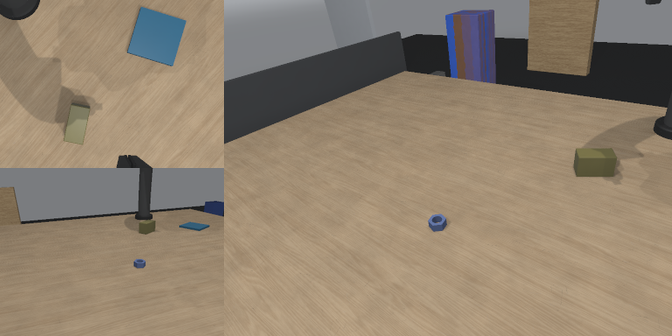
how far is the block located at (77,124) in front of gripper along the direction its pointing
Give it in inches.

9.6 inches.

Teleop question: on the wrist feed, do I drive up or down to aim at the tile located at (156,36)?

Up.

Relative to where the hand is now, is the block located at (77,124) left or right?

Left.

